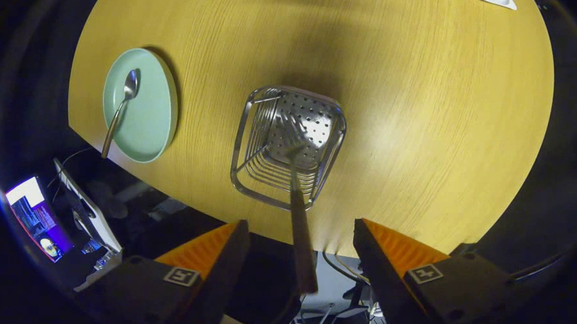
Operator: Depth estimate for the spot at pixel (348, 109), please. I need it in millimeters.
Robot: About 221 mm from the camera.
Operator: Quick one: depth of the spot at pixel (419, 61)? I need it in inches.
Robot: Around 7.1 in.
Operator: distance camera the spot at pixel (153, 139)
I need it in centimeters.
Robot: The spot at pixel (153, 139) sits about 30.2 cm away.
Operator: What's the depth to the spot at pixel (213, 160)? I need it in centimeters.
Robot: Close to 29.2 cm.
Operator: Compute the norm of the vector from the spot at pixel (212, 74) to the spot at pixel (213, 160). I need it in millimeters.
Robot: Looks like 136 mm.
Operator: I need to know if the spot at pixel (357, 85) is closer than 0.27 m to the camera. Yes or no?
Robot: yes
